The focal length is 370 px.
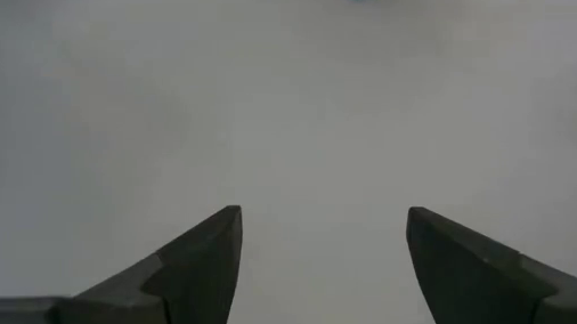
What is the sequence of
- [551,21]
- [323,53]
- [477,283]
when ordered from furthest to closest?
[551,21] > [323,53] > [477,283]

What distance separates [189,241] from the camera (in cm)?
8.1

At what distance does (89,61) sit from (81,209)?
0.079 metres

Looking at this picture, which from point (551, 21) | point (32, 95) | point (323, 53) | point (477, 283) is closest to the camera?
point (477, 283)

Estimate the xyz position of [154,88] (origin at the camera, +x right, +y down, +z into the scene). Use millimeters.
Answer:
(-74, -41, 204)

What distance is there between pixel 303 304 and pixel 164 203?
0.095 metres

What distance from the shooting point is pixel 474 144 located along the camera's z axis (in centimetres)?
25.6

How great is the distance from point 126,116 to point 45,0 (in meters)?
0.076

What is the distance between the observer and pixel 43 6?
0.195 m

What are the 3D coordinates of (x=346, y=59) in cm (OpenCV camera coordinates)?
(3.7, -6.6, 23.9)

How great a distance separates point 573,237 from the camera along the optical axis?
0.876 feet

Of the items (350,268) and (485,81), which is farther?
(485,81)

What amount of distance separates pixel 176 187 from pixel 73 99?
0.070 metres

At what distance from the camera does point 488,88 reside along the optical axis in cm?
26.7

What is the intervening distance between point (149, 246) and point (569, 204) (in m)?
0.293

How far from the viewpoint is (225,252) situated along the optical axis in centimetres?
8.6

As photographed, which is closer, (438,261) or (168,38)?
(438,261)

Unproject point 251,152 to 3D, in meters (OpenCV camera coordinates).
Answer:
(-0.021, -0.006, 0.213)

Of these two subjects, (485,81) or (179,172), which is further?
(485,81)

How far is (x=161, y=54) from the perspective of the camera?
0.683ft

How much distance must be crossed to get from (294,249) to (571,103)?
0.253 metres

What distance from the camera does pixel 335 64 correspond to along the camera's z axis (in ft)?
0.776

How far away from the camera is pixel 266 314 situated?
0.662 ft
